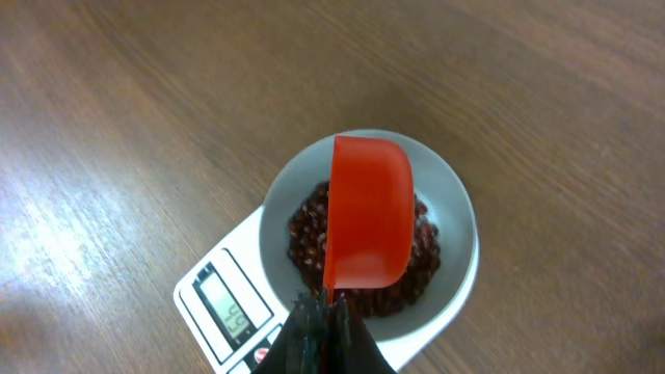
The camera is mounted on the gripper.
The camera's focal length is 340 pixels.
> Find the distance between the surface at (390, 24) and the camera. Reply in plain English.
34cm.
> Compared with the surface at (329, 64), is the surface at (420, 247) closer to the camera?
Yes.
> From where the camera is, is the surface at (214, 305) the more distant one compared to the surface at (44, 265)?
No.
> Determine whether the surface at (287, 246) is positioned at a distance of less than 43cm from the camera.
Yes.
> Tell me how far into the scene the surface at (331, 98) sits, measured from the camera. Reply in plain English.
Roughly 32cm.
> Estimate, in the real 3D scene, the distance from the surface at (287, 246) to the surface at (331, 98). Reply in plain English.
Roughly 16cm in a straight line.
